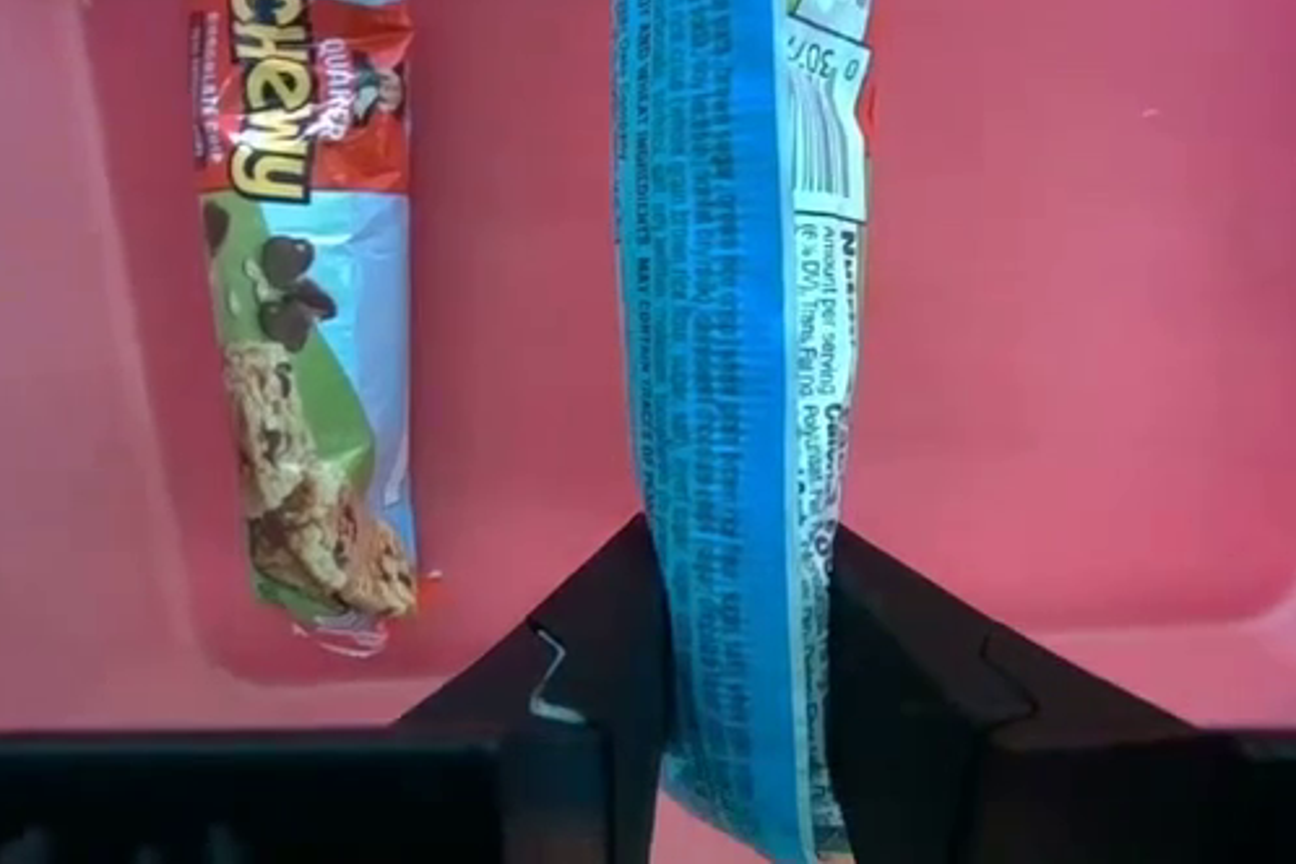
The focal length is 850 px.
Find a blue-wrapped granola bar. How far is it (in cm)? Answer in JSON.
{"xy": [735, 373], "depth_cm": 8.1}
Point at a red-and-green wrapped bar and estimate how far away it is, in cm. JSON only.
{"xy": [305, 292], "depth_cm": 12.8}
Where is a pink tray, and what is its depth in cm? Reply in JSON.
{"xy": [1120, 266], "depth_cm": 16.1}
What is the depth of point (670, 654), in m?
0.085
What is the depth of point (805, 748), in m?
0.085
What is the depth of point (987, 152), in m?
0.153
